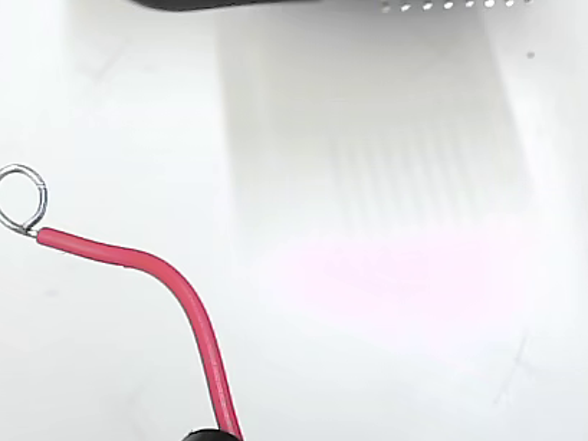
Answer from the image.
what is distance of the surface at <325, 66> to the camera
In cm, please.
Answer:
about 30.9cm
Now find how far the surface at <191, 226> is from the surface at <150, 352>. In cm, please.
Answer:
about 4.0cm
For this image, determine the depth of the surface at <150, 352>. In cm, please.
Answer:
about 26.5cm
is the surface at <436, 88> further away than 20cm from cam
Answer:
yes
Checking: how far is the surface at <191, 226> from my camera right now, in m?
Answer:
about 0.283m
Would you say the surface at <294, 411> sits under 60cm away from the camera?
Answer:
yes
